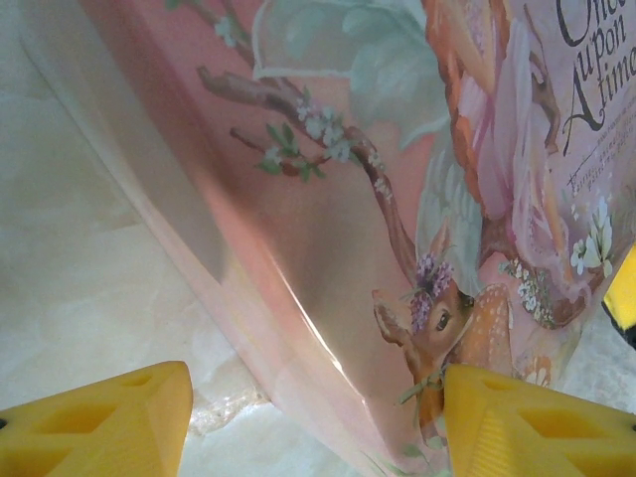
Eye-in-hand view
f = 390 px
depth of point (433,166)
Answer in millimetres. Approx. 84 millimetres
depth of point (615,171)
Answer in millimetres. Approx. 151 millimetres
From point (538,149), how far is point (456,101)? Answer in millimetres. Approx. 44 millimetres
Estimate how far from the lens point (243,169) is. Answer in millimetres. Approx. 65 millimetres
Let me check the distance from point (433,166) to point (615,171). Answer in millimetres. Approx. 114 millimetres
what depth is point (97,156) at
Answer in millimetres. Approx. 121 millimetres
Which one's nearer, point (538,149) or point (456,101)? Point (456,101)
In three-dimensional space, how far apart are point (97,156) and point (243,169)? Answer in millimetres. Approx. 80 millimetres
